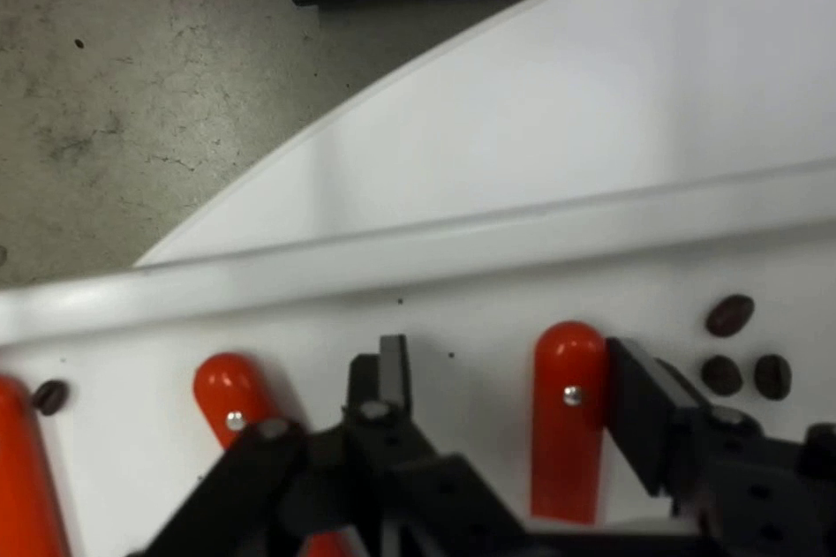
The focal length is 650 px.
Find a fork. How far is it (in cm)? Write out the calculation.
Location: (568, 445)
Edges: (531, 421), (605, 424)
Apparent size = sqrt((605 - 531)^2 + (424 - 421)^2) = 74 px
Actual size: about 1.8 cm
Depth = focal length * actual size / apparent size = 650 * 1.8 / 74 = 15.8 cm
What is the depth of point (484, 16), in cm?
86.3
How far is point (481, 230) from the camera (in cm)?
13.8
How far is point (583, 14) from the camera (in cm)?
15.0
